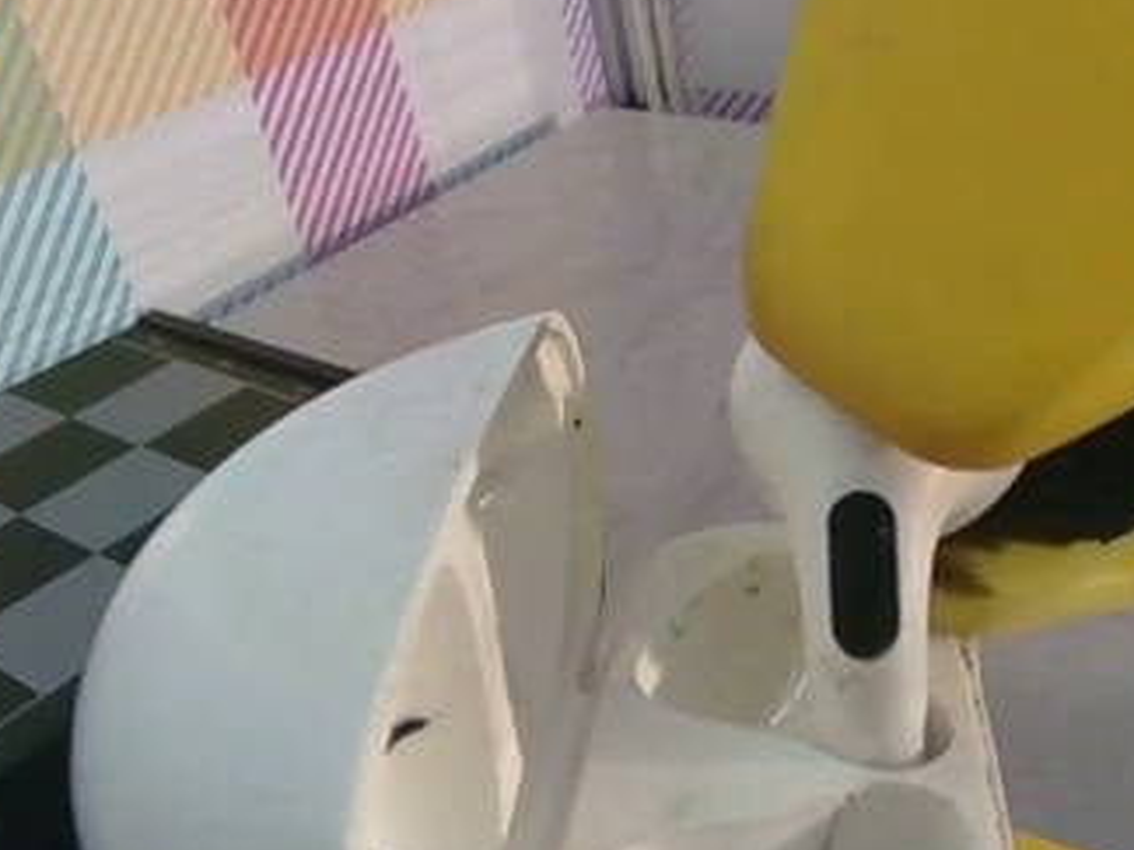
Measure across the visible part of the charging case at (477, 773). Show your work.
Actual span ≈ 4.0 cm
Opposite edges: (75, 773), (995, 773)
Span in the image = 995 - 75 = 920 px
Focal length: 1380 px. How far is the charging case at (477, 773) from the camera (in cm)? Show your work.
Depth = focal length · actual span / span in the image = 1380 · 4.0 / 920 = 6.0 cm
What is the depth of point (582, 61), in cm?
80.7
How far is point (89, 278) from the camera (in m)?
0.570
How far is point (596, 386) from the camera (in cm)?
49.7
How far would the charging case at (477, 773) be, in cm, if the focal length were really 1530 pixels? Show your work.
Depth = focal length · actual span / span in the image = 1530 · 4.0 / 920 = 6.7 cm
